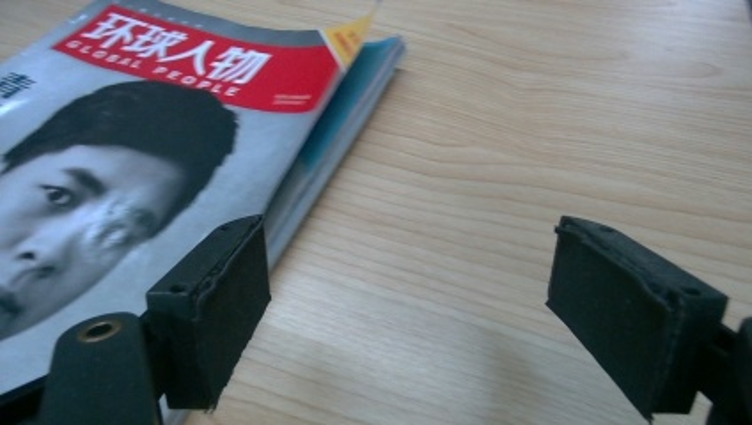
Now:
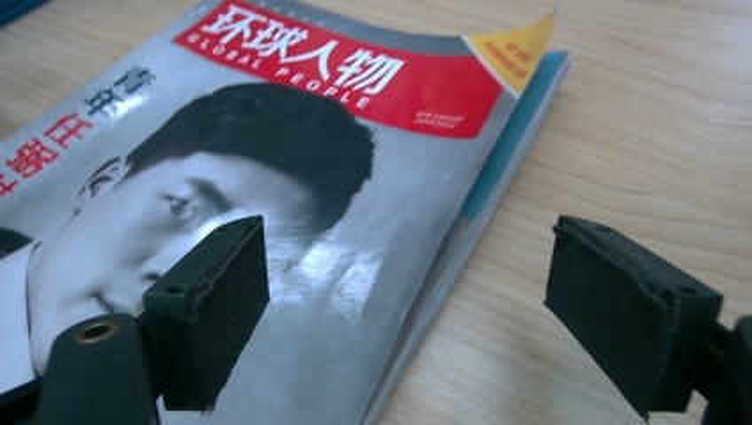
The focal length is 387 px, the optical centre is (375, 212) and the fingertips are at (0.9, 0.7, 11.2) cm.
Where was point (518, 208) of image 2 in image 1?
[360, 166]
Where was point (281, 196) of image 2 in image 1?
[153, 176]
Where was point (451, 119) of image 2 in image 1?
[301, 98]
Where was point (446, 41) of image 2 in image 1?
[305, 35]
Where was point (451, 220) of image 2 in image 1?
[285, 173]
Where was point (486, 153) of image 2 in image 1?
[317, 119]
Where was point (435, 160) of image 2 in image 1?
[285, 131]
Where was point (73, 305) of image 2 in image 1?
out of view
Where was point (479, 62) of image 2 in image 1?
[328, 50]
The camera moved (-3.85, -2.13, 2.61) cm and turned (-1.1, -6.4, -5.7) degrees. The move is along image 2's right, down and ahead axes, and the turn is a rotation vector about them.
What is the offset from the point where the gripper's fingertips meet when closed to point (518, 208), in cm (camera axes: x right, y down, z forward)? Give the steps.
Match in image 1: (360, 166)
Lens distortion: small
Without the rotation = (360, 166) rotated by (1.1, 6.4, 5.7) degrees = (408, 159)
Disparity in x = 408 - 518 = -110 px
Pixels from centre = 408 - 375 = 33 px
Depth = (focal length × move right - pixels from centre × move ahead) / disparity = (387 × (-3.85) - 33 × 2.61) / (-110) = (-1489.95 - 86.13) / (-110) = -1576.08 / (-110) = 14.3 cm
Right of the camera = (x - centre x) × depth / focal length = (518 - 375) × 14.3 / 387 = 5.3 cm
Down from the camera = (y - centre y) × depth / focal length = (208 - 212) × 14.3 / 387 = -0.1 cm
From the fingertips = (right, down, depth) - fingertips = (5.3, -0.1, 14.3) - (0.9, 0.7, 11.2) = (4.4, -0.8, 3.1) cm
Between the fingers? no
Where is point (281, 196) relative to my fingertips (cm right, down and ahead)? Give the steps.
Match in image 1: (153, 176)
Lens distortion: small
Without the rotation = (153, 176) rotated by (1.1, 6.4, 5.7) degrees = (211, 152)
Disparity in x = 211 - 281 = -70 px
Pixels from centre = 211 - 375 = -164 px
Depth = (focal length × move right - pixels from centre × move ahead) / disparity = (387 × (-3.85) - (-164) × 2.61) / (-70) = (-1489.95 - (-428.04)) / (-70) = -1061.91 / (-70) = 15.2 cm
Right of the camera = (x - centre x) × depth / focal length = (281 - 375) × 15.2 / 387 = -3.7 cm
Down from the camera = (y - centre y) × depth / focal length = (196 - 212) × 15.2 / 387 = -0.6 cm
From the fingertips = (right, down, depth) - fingertips = (-3.7, -0.6, 15.2) - (0.9, 0.7, 11.2) = (-4.6, -1.3, 4.0) cm
Between the fingers? no
